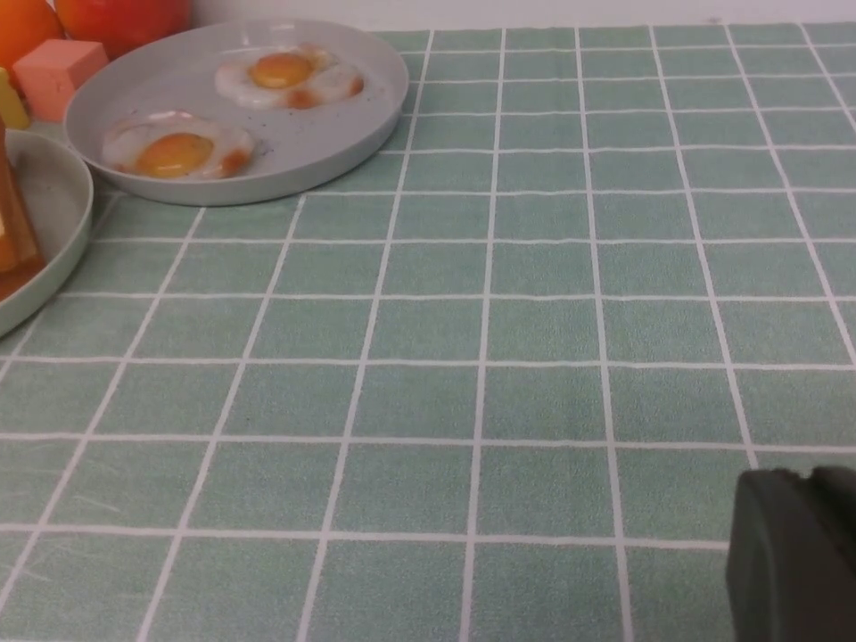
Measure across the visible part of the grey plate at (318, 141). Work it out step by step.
Actual size ≈ 18.8 cm
Edges: (65, 132), (406, 94)
Size in pixels = sqrt((406 - 65)^2 + (132 - 94)^2) = 343 px
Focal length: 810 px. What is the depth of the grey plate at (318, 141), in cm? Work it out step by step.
Depth = focal length * actual size / size in pixels = 810 * 18.8 / 343 = 44.4 cm
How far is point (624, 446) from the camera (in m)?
0.292
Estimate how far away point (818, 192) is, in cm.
39.7
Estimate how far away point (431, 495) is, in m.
0.281
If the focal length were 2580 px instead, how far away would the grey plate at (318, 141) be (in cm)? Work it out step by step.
Depth = focal length * actual size / size in pixels = 2580 * 18.8 / 343 = 141.4 cm
